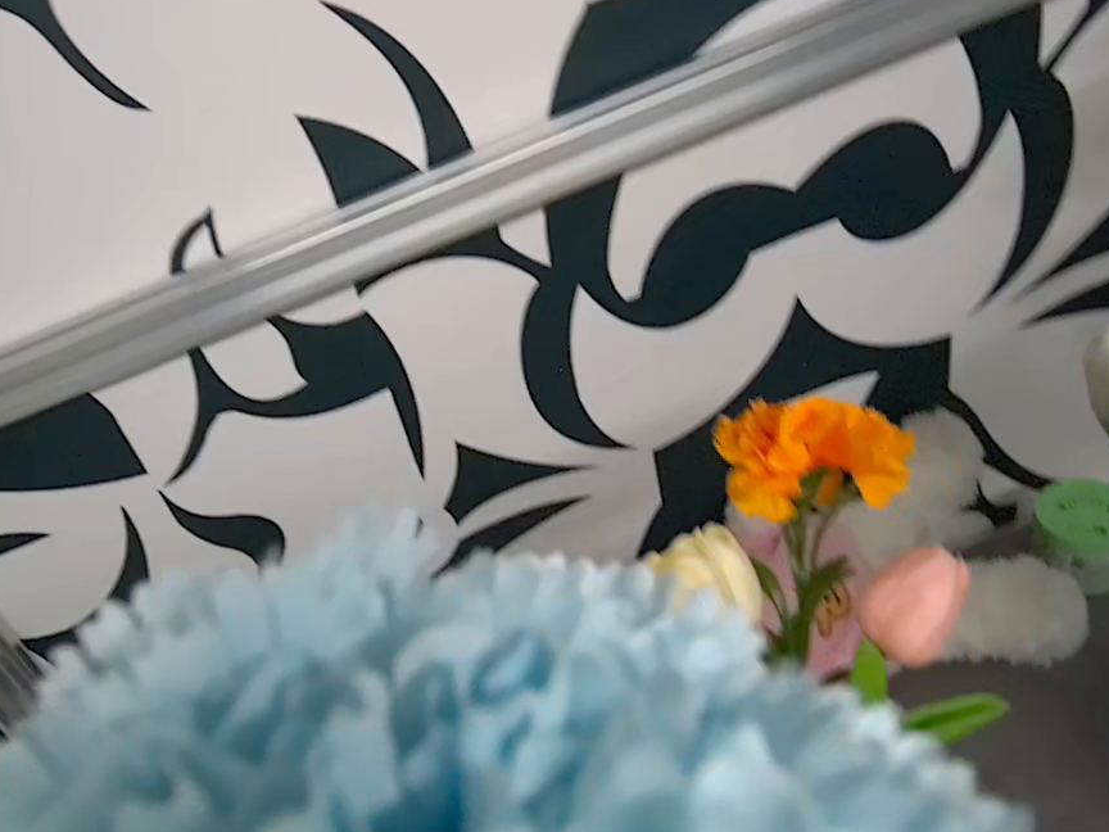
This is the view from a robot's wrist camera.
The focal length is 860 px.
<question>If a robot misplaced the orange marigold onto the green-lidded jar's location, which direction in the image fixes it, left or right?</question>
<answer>Left.</answer>
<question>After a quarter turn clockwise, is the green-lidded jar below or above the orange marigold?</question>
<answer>Below.</answer>
